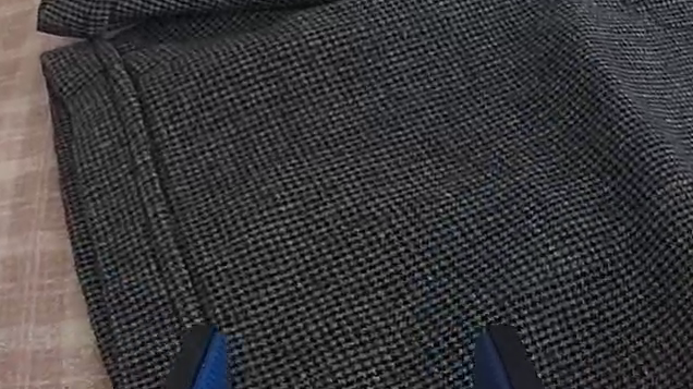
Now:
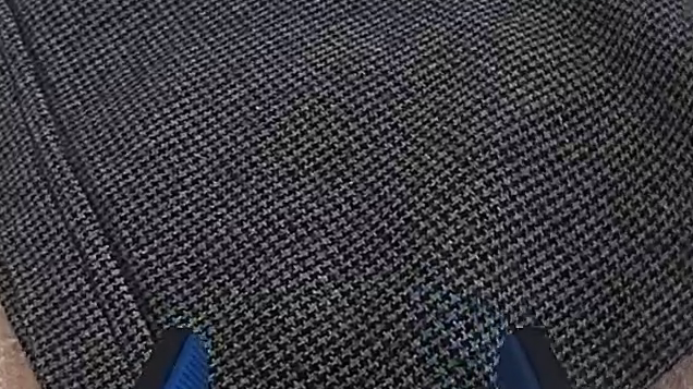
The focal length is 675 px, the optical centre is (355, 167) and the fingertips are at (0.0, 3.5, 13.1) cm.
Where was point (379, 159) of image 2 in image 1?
[435, 290]
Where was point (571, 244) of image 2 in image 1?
[568, 386]
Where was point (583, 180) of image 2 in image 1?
[588, 337]
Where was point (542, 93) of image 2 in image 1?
[573, 258]
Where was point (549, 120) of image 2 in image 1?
[574, 283]
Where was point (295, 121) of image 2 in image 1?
[372, 245]
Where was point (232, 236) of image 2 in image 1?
[307, 331]
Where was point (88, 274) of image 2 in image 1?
[183, 338]
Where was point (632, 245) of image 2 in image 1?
out of view
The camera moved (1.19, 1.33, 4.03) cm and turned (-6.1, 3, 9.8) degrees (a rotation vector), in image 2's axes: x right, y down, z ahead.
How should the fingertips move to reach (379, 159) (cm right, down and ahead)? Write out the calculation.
Same point in image 1: (435, 290)
Lens distortion: small
Without the rotation = (435, 290) rotated by (6.1, -3, -9.8) degrees = (412, 205)
Shift in y = 205 - 159 = 46 px
Pixels from centre = 205 - 167 = 38 px
Depth = (focal length * move down - pixels from centre * move ahead) / shift = (675 * 1.33 - 38 * 4.03) / 46 = (897.75 - 153.14) / 46 = 744.61 / 46 = 16.2 cm
Right of the camera = (x - centre x) * depth / focal length = (379 - 355) * 16.2 / 675 = 0.6 cm
Down from the camera = (y - centre y) * depth / focal length = (159 - 167) * 16.2 / 675 = -0.2 cm
From the fingertips = (right, down, depth) - fingertips = (0.6, -0.2, 16.2) - (0.0, 3.5, 13.1) = (0.6, -3.7, 3.1) cm
Would closing now pinch that exact spot? no
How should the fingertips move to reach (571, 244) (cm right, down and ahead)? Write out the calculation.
Same point in image 1: (568, 386)
Lens distortion: too large to triangulate
Depth by eye: about 14.0 cm
Right of the camera: about 4.7 cm
Down from the camera: about 1.7 cm
From the fingertips = (right, down, depth) - fingertips = (4.7, 1.7, 14.0) - (0.0, 3.5, 13.1) = (4.7, -1.8, 0.9) cm
Would closing now pinch that exact spot? maybe
